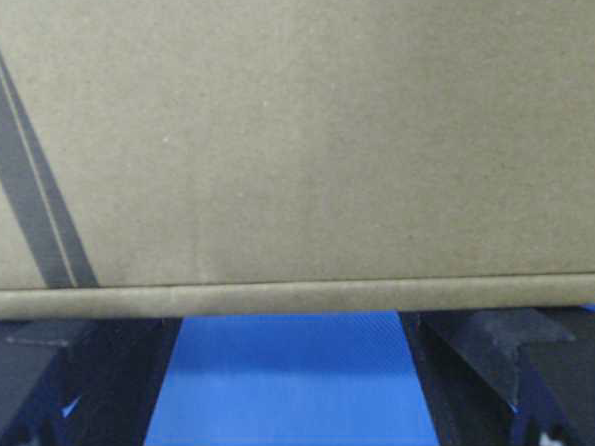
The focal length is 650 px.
What is the direct line distance between the box @ x=290, y=137 and pixel x=18, y=121? No need to be exact. (Use "missing" if it's out of view.) -> 3 cm
